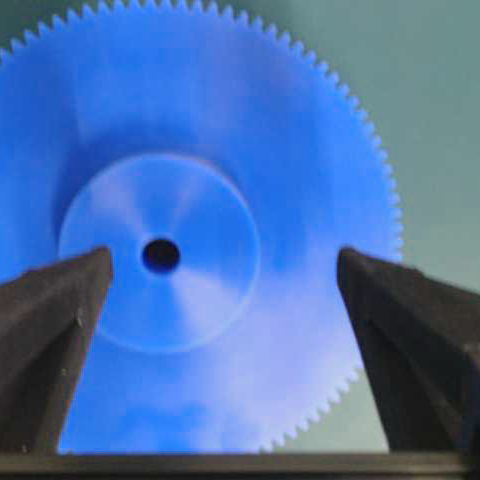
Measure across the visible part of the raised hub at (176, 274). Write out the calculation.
True size ≈ 5.8 cm
Endpoints: (118, 162), (209, 338)
Size in pixels = √((209 - 118)² + (338 - 162)²) = 198 px
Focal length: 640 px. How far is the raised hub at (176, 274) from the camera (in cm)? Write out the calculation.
Distance from the camera = focal length × true size / size in pixels = 640 × 5.8 / 198 = 18.7 cm
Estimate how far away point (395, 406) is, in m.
0.12
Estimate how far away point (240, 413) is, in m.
0.20
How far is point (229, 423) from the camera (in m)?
0.20
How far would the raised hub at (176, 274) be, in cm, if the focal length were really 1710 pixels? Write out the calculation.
Distance from the camera = focal length × true size / size in pixels = 1710 × 5.8 / 198 = 50.1 cm
